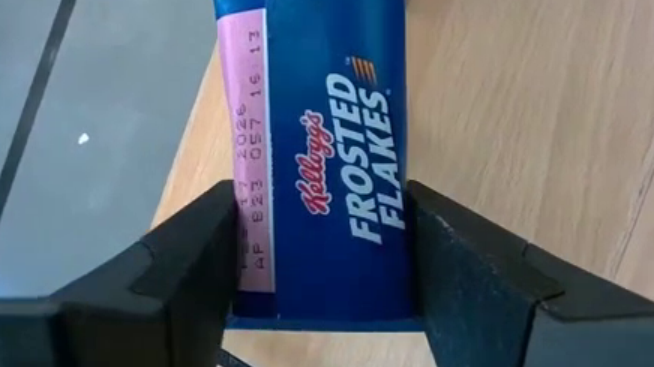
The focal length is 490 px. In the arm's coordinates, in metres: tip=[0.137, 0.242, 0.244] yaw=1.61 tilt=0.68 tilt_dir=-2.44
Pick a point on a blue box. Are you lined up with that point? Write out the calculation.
Blue box: at (323, 147)
Spot straight below the gripper: (325, 204)
Offset right in the picture ~ 0.006 m
Offset up in the picture ~ 0.011 m
Picture right, in the arm's axes = (cos(yaw), sin(yaw)) = (cos(1.61), sin(1.61)) = (-0.039, 0.999)
Picture up, in the arm's axes = (-sin(yaw), cos(yaw)) = (-0.999, -0.039)
Move = offset right * picture right + offset up * picture up = 0.006 * (-0.039, 0.999) + 0.011 * (-0.999, -0.039) = (-0.011, 0.006) m
Goal = tip + move = (0.137, 0.242) + (-0.011, 0.006) = (0.126, 0.248) m
Length of the move = sqrt((-0.011)**2 + 0.006**2) = 0.013 m
Lined up (within 0.02 m)? 0.013 < 0.02, so yes
